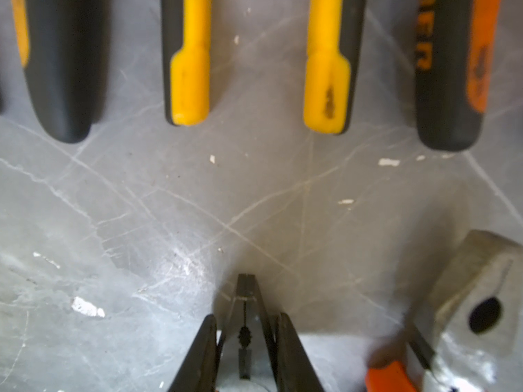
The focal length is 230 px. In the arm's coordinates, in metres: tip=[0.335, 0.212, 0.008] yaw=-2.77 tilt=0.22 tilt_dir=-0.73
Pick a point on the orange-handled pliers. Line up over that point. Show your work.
Orange-handled pliers: pixel (467, 319)
Spot straight below the gripper: (242, 327)
Offset right in the image ≈ 0.068 m
Offset up in the image ≈ 0.024 m
Image right, in the arm's axes = (cos(yaw), sin(yaw)) = (cos(-2.77), sin(-2.77)) = (-0.932, -0.363)
Image up, in the arm's axes = (-sin(yaw), cos(yaw)) = (0.363, -0.932)
Move = offset right × image right + offset up × image up = 0.068 × (-0.932, -0.363) + 0.024 × (0.363, -0.932) = (-0.055, -0.047) m
New position = tip + move = (0.335, 0.212) + (-0.055, -0.047) = (0.280, 0.165) m
Distance to move = √((-0.055)² + (-0.047)²) = 0.072 m
Already lined up (within 0.02 m)? 0.072 ≥ 0.02, so no
